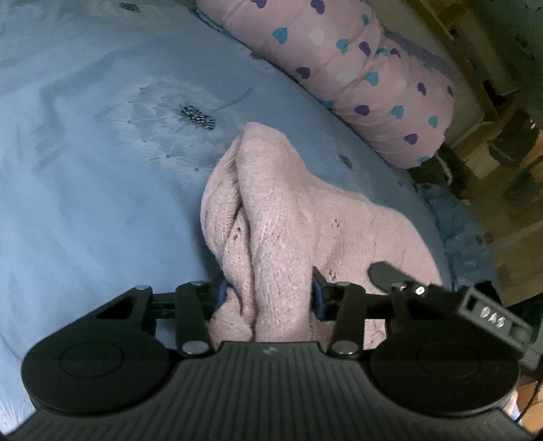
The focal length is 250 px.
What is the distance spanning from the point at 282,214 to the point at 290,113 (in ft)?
1.309

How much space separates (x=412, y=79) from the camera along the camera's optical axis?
57.4 centimetres

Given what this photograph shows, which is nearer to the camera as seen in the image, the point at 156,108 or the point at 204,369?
the point at 204,369

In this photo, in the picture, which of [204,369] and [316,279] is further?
[316,279]

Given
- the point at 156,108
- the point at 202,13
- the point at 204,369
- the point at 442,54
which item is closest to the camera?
the point at 204,369

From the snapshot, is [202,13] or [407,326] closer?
[407,326]

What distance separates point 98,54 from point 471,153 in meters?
1.637

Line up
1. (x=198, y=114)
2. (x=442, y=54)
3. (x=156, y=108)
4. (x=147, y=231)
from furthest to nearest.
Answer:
1. (x=442, y=54)
2. (x=198, y=114)
3. (x=156, y=108)
4. (x=147, y=231)

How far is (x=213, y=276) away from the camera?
7.03 inches

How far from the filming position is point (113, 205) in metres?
0.155

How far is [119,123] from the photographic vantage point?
193mm

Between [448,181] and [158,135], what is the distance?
128.6 cm

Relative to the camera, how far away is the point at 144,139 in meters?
0.204

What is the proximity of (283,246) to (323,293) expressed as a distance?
32 millimetres

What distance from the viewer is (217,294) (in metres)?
0.108

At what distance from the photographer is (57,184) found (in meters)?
0.130

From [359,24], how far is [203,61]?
44.4 cm

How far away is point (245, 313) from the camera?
0.414ft

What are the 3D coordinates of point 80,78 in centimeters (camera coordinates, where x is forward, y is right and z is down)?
(18.1, -20.4, -14.4)

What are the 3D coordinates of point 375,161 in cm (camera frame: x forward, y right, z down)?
(70.9, 31.0, -16.1)

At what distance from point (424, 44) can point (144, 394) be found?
1.427m

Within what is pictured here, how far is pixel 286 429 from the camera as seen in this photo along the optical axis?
35 millimetres

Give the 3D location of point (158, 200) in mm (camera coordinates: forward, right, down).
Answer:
(182, -88, -11)
